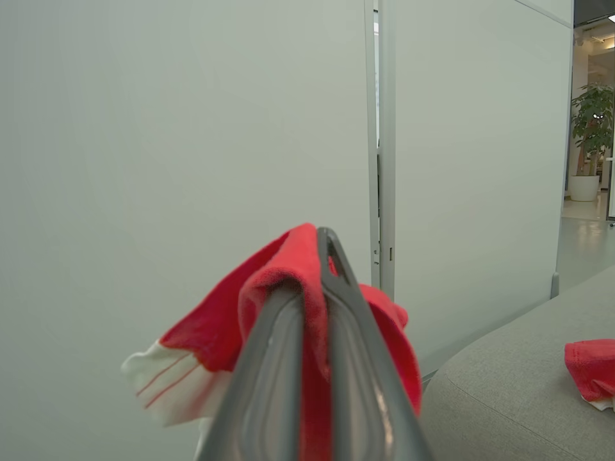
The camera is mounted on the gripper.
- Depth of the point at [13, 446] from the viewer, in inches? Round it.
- 18 inches
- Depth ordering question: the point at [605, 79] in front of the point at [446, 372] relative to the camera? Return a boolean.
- false
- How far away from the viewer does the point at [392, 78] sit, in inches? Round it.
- 28 inches
